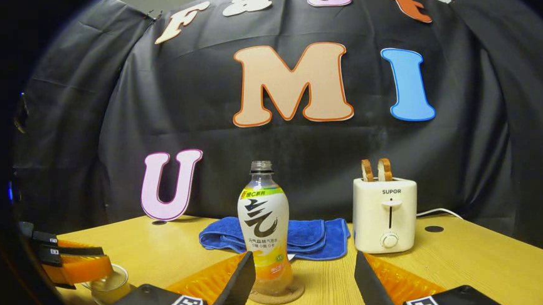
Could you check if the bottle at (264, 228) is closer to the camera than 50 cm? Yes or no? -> Yes.
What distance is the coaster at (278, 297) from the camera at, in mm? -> Roughly 221 mm.
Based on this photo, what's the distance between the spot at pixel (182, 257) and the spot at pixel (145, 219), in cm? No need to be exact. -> Roughly 42 cm.
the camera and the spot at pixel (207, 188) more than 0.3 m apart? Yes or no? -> Yes.
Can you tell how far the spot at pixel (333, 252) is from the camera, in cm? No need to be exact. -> Roughly 37 cm.
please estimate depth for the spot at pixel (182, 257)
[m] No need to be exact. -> Roughly 0.37 m.
